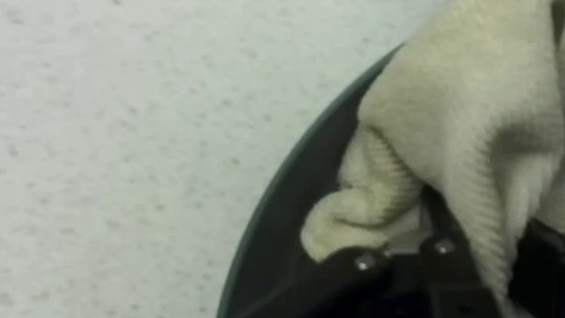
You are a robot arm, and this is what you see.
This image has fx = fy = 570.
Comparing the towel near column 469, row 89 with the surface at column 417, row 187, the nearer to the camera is the towel near column 469, row 89.
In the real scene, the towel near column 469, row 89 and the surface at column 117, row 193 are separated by 12.8 centimeters, point to point.
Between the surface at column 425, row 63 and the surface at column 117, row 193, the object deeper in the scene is the surface at column 117, row 193.
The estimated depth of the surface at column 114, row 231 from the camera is 20.9 centimeters.
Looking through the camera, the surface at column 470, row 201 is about 13.6 centimeters away.
